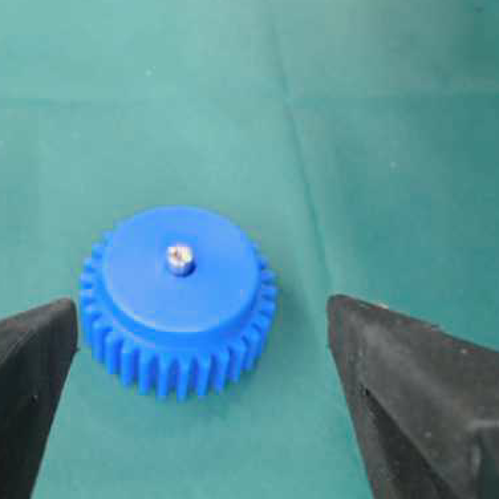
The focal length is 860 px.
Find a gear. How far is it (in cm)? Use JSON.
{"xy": [177, 300], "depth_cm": 38.7}
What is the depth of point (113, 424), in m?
0.387
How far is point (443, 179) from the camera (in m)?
0.502
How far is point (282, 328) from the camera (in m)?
0.427
